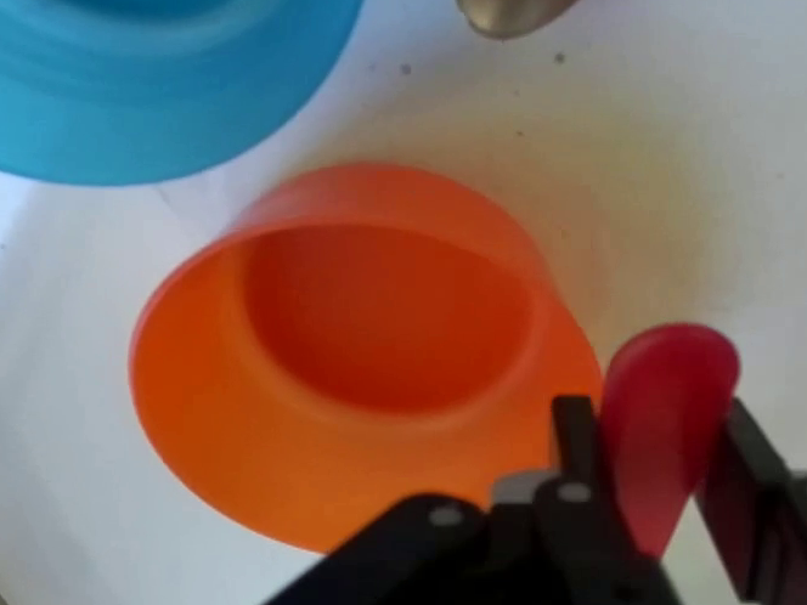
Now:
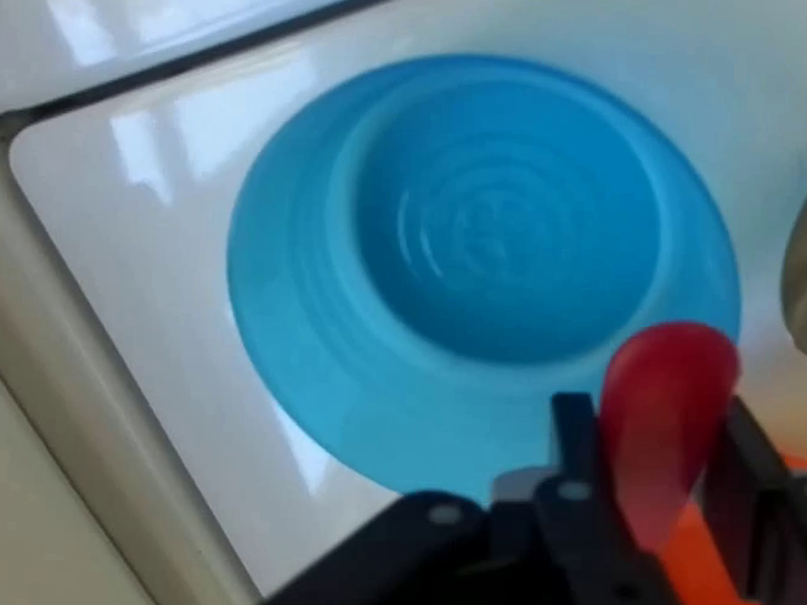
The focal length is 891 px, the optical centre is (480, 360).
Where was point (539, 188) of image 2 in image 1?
out of view
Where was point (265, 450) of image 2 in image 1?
out of view
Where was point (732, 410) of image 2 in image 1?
on the gripper
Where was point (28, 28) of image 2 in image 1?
out of view
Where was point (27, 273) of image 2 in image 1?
out of view
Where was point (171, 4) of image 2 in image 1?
out of view
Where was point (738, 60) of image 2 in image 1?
out of view
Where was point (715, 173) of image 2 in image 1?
out of view
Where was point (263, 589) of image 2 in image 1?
out of view
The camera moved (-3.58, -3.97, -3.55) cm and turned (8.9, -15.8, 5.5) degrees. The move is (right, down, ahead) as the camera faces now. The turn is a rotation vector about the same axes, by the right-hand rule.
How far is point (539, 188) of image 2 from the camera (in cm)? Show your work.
Match in image 1: out of view, so can't triangulate
Depth by eye ~ 23.1 cm
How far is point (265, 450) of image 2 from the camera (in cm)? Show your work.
Match in image 1: out of view, so can't triangulate
Depth by eye ~ 30.6 cm
